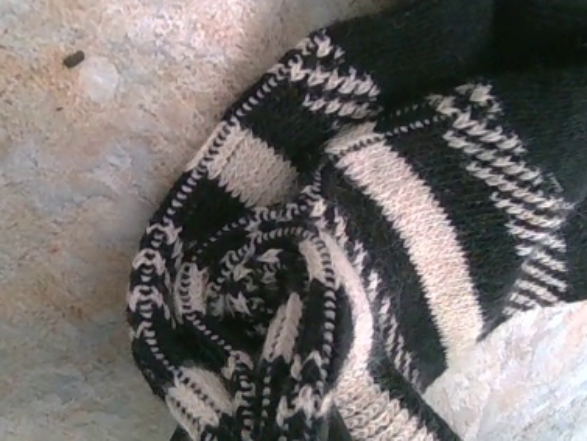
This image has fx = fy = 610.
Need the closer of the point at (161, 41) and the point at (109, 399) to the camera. Comparing the point at (161, 41) with the point at (109, 399), the nearer to the camera is the point at (161, 41).
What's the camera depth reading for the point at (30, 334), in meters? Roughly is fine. From the viewpoint of this photo, the point at (30, 334) is 0.09 m away.
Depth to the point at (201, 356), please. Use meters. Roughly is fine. From where the picture was taken, the point at (201, 356) is about 0.08 m away.
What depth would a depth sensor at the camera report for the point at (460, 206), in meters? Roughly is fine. The point at (460, 206) lies at roughly 0.10 m from the camera.
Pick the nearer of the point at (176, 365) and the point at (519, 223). Weighing the point at (176, 365) against the point at (519, 223) for camera distance, the nearer is the point at (176, 365).
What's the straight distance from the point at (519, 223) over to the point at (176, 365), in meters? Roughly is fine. The actual distance between the point at (519, 223) and the point at (176, 365) is close to 0.06 m.
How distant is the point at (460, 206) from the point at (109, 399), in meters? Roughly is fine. The straight-line distance between the point at (109, 399) and the point at (460, 206) is 0.06 m.
